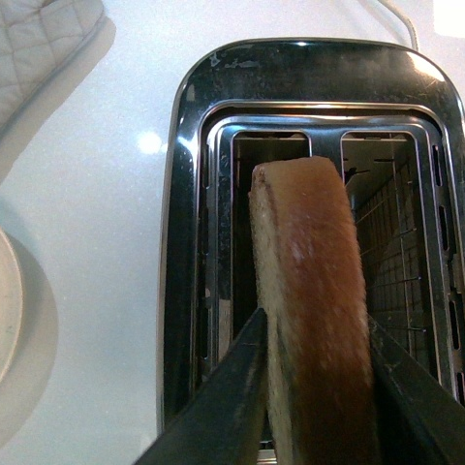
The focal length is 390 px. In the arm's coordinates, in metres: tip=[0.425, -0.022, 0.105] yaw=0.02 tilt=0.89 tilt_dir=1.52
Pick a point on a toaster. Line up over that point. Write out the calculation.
Toaster: pixel (188, 242)
Where the gripper would land: (310, 323)
Error right in the picture ≈ -0.043 m
Error up in the picture ≈ 0.043 m
Picture right, in the arm's axes = (cos(yaw), sin(yaw)) = (cos(0.02), sin(0.02)) = (1.000, 0.020)
Picture up, in the arm's axes = (-sin(yaw), cos(yaw)) = (-0.020, 1.000)
Move = error right × picture right + error up × picture up = -0.043 × (1.000, 0.020) + 0.043 × (-0.020, 1.000) = (-0.044, 0.042) m
New position = tip + move = (0.425, -0.022) + (-0.044, 0.042) = (0.381, 0.020) m
Length of the move = √((-0.044)² + 0.042²) = 0.061 m
Lined up before the move (within 0.02 m)? 0.061 ≥ 0.02, so no
